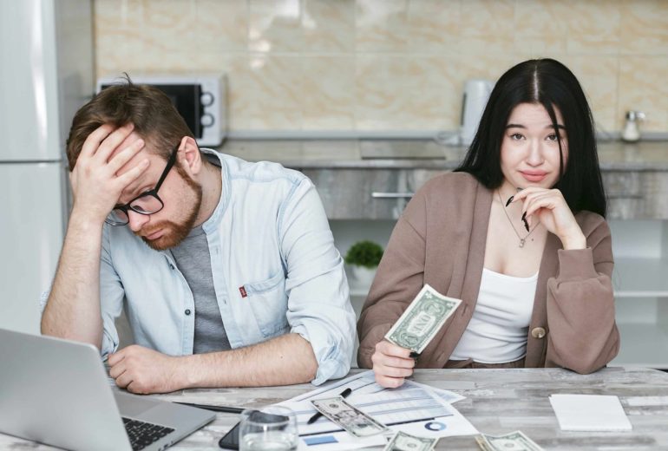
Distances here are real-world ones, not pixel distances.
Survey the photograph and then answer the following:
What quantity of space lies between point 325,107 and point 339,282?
2.26m

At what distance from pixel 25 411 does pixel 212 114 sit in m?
2.39

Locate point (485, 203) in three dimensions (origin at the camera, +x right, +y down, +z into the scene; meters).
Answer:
(0.37, -0.05, 2.20)

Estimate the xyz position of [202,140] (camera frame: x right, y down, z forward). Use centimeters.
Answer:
(-54, -35, 373)

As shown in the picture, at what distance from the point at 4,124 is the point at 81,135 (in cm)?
180

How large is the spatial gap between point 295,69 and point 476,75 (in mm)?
804

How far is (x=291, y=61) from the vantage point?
401cm

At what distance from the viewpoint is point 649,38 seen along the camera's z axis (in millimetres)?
4039

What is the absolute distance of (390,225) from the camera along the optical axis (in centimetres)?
400

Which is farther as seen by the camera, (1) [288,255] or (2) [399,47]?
(2) [399,47]

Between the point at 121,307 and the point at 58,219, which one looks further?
the point at 58,219

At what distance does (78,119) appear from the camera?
1.83 m

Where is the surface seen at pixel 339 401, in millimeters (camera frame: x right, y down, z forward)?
(10, 317, 1631)

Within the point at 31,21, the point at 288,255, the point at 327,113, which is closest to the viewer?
the point at 288,255

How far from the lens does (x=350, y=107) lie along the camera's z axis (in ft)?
13.3

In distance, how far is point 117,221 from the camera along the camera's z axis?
196cm

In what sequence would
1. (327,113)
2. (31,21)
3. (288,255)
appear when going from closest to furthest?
1. (288,255)
2. (31,21)
3. (327,113)

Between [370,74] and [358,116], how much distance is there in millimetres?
196

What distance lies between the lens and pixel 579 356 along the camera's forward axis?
72.6 inches

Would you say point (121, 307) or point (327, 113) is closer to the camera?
point (121, 307)

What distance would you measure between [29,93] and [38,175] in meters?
0.31

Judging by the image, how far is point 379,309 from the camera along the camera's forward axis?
6.85ft

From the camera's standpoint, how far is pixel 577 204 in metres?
2.18
